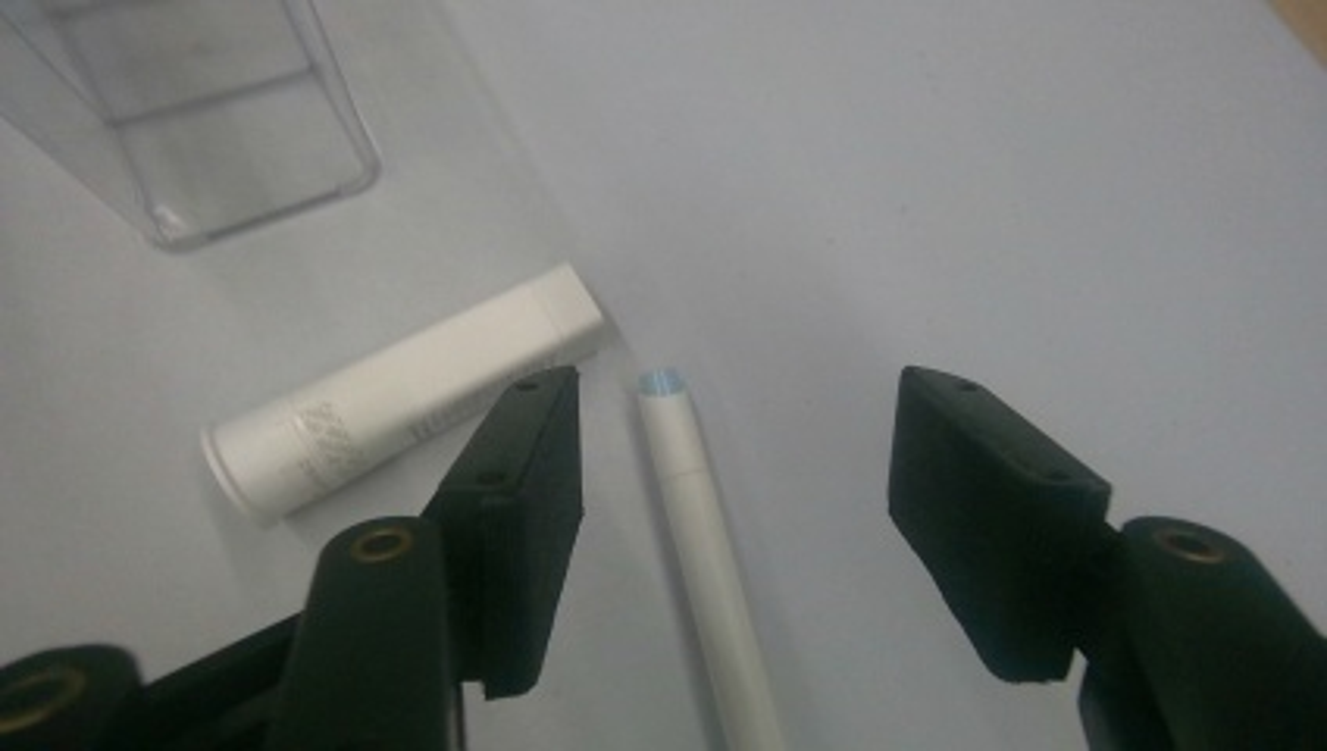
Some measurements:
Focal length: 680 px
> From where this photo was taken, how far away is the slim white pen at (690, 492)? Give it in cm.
16.4 centimeters
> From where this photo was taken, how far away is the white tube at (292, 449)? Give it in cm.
14.2 centimeters
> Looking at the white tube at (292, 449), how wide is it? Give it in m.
0.021 meters
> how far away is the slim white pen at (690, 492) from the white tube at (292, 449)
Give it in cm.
8.8 centimeters
